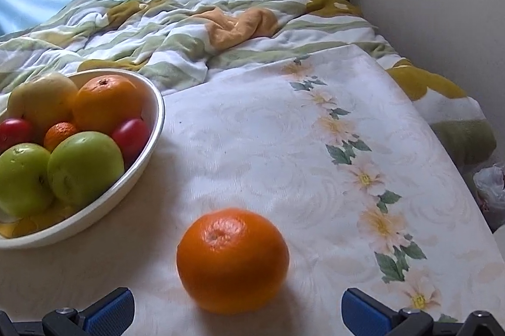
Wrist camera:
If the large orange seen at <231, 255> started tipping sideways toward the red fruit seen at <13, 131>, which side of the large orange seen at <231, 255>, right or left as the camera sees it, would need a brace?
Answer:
left
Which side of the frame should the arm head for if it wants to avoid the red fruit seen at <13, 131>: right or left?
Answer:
right
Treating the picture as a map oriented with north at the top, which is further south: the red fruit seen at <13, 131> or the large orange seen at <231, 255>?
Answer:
the large orange
